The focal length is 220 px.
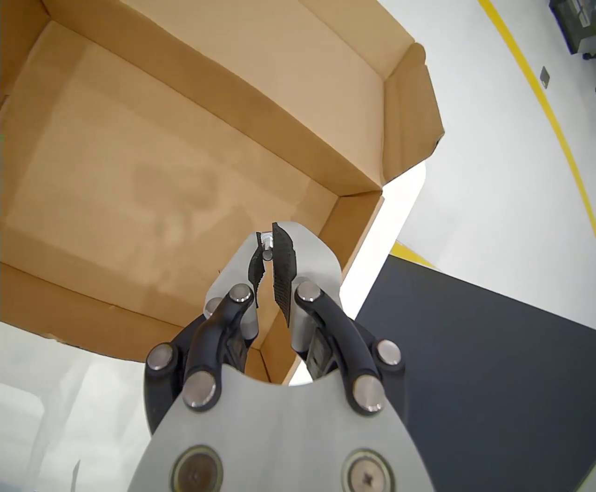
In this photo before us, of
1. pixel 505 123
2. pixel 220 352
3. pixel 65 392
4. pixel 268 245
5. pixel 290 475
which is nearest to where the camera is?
pixel 290 475

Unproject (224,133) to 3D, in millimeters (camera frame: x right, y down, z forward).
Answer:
(-57, -101, 212)

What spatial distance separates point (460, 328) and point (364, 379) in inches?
32.80

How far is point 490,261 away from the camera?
1.52 meters

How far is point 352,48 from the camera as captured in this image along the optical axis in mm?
272

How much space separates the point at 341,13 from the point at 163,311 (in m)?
0.40

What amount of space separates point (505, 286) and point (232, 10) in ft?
7.98

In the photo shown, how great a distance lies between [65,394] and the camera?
0.21 metres

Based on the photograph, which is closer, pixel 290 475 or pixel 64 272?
pixel 290 475

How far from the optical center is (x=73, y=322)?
0.17 m

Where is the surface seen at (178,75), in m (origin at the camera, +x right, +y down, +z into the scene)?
(-0.083, -0.129, 0.171)

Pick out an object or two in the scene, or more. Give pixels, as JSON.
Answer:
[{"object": "small metal bolt", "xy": [267, 249]}]

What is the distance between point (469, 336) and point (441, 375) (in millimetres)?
143

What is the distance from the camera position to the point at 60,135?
17.7 centimetres

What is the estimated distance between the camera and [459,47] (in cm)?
106.4

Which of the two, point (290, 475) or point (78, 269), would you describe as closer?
point (290, 475)

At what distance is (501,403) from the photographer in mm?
482

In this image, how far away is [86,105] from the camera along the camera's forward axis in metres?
0.18
